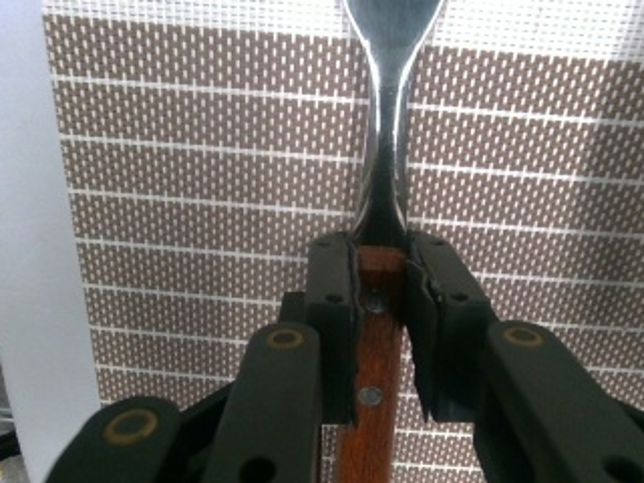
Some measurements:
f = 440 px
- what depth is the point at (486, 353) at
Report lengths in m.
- approximately 0.068 m
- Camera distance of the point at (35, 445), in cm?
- approximately 14.2 cm
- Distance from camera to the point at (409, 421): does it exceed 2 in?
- yes
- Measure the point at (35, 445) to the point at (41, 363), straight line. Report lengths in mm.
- approximately 35 mm
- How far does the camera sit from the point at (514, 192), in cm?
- approximately 10.0 cm
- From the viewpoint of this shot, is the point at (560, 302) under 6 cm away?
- no
